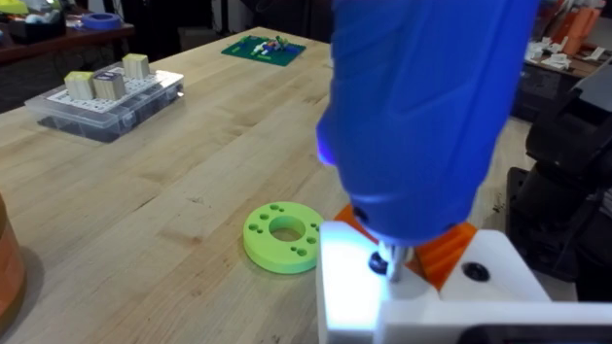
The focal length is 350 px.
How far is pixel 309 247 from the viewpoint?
0.350 m

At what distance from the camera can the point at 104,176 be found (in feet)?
1.440

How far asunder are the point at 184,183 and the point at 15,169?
206 mm

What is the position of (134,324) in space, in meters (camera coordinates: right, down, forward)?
(-0.141, 0.126, 0.291)

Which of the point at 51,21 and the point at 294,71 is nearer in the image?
the point at 294,71

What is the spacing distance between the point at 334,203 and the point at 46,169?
360 millimetres

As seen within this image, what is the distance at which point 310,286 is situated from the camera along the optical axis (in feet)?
1.104

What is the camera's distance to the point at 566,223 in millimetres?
406

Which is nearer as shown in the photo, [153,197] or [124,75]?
[153,197]

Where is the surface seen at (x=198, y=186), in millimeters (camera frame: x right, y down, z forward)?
(-133, 18, 441)

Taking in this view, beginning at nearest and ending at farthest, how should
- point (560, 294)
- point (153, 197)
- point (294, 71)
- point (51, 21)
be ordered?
point (560, 294) → point (153, 197) → point (294, 71) → point (51, 21)

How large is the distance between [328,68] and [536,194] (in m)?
0.544

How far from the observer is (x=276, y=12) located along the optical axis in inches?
62.13

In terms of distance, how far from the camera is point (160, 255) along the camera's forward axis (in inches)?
13.78

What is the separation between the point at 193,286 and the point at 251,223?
8.1 cm

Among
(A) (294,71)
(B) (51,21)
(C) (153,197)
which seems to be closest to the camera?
(C) (153,197)

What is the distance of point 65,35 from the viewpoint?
134.7 cm

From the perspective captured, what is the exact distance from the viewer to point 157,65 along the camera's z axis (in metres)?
0.748

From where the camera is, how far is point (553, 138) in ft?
1.178

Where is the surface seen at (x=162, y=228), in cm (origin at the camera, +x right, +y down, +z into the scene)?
(-15.4, 6.1, 37.8)

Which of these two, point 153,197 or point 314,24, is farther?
point 314,24

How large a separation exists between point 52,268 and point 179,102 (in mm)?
363

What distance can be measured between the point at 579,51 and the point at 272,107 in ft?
3.952
